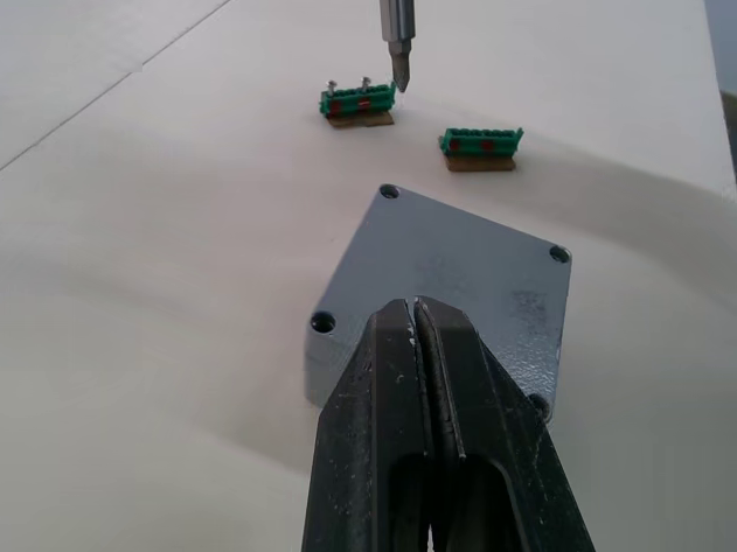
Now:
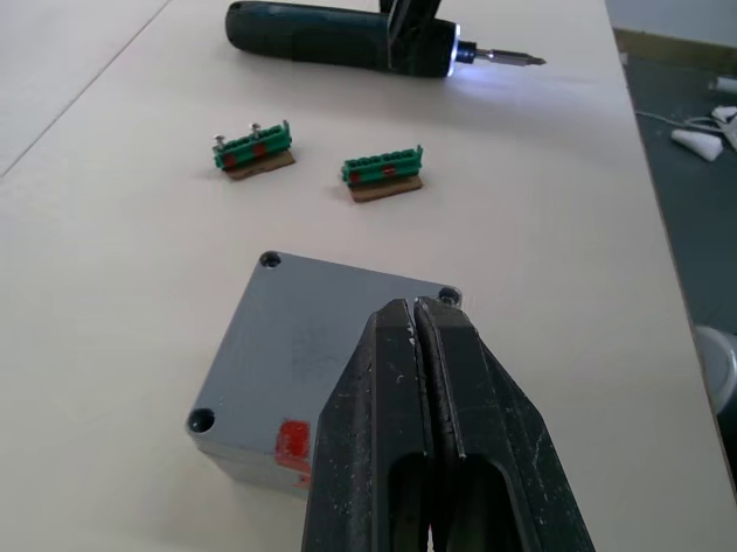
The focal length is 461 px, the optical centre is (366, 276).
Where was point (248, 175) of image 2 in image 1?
[348, 126]
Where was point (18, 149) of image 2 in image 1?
[136, 64]
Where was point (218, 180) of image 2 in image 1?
[321, 126]
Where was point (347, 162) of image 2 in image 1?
[449, 130]
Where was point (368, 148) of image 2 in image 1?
[466, 124]
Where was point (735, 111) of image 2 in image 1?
out of view
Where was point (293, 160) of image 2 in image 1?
[392, 121]
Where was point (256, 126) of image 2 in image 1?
[366, 80]
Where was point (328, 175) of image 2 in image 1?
[425, 142]
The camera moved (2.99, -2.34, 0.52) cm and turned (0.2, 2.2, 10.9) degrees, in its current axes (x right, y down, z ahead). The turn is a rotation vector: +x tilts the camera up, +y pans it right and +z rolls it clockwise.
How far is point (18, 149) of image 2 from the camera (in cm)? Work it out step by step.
Match in image 1: (136, 64)
Lens distortion: small
Without the rotation = (136, 64) rotated by (-0.2, -2.2, -10.9) degrees = (77, 111)
Disparity in x = 77 - 18 = 59 px
Pixels from centre = 77 - 366 = -289 px
Depth = (focal length · move right - pixels from centre · move ahead) / disparity = (461 · 2.99 - (-289) · 0.52) / 59 = (1378.39 - (-150.28)) / 59 = 1528.67 / 59 = 25.9 cm
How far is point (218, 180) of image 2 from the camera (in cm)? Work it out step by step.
Match in image 1: (321, 126)
Lens distortion: small
Without the rotation = (321, 126) rotated by (-0.2, -2.2, -10.9) degrees = (276, 140)
Disparity in x = 276 - 218 = 58 px
Pixels from centre = 276 - 366 = -90 px
Depth = (focal length · move right - pixels from centre · move ahead) / disparity = (461 · 2.99 - (-90) · 0.52) / 58 = (1378.39 - (-46.8)) / 58 = 1425.19 / 58 = 24.6 cm
